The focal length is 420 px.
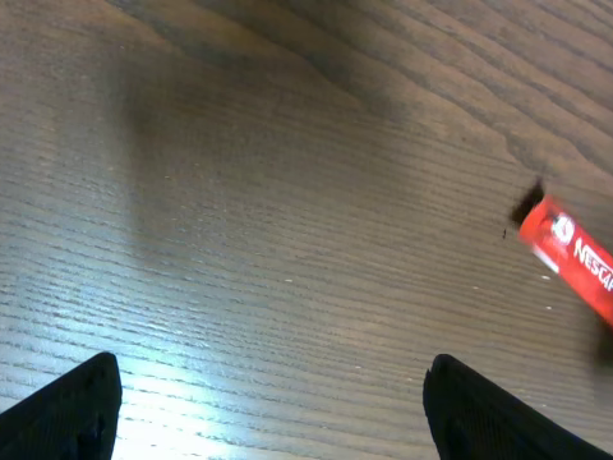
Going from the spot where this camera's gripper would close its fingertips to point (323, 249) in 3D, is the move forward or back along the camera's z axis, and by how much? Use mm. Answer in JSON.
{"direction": "forward", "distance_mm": 102}

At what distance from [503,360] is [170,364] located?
0.178m

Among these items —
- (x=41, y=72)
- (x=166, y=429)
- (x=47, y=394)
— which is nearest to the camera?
(x=47, y=394)

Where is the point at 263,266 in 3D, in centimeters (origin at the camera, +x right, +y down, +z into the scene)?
(-2.0, 1.7, 18.8)

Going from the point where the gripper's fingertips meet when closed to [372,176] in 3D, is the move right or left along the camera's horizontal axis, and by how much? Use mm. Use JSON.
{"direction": "right", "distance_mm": 40}

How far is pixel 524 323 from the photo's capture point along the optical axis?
0.238 m

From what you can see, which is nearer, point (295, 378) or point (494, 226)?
point (295, 378)

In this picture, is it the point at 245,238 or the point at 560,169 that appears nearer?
the point at 245,238

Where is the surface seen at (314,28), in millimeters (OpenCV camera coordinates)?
(3, -88, 182)

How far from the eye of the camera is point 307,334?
19.9 cm

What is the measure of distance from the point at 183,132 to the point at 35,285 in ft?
0.287

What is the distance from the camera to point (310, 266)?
0.641 feet

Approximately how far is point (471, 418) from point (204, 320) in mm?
130

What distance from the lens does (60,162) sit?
0.157m

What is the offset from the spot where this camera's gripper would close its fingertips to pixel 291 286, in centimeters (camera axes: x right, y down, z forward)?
(0.2, -0.7, 9.9)

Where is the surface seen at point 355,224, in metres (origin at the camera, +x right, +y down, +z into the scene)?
(0.023, -0.003, 0.200)

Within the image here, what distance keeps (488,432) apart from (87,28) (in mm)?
181

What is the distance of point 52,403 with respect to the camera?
6.7 centimetres

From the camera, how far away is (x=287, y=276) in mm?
192

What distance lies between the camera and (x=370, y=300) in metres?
0.207

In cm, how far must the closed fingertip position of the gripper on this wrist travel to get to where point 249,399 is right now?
11.1

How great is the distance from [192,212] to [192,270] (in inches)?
0.99

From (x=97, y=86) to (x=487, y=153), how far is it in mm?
184

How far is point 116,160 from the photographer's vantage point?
164 millimetres

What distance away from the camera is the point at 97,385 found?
0.083 metres

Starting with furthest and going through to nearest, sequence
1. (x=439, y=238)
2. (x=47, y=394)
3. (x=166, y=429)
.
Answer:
(x=439, y=238)
(x=166, y=429)
(x=47, y=394)

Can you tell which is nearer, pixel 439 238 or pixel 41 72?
pixel 41 72
